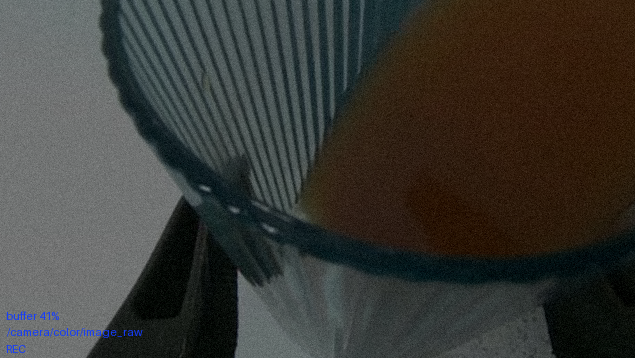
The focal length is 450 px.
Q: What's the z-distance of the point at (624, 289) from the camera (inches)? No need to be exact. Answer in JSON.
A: {"value_in": 3}
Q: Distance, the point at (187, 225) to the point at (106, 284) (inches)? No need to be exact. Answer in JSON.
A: {"value_in": 13}
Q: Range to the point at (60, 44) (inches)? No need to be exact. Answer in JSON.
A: {"value_in": 13}
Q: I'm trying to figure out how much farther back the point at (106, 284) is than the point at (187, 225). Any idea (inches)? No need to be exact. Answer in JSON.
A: {"value_in": 11}
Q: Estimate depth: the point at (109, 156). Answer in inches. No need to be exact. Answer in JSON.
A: {"value_in": 14}
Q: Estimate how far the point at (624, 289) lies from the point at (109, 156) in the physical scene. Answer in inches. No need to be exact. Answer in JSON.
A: {"value_in": 14}
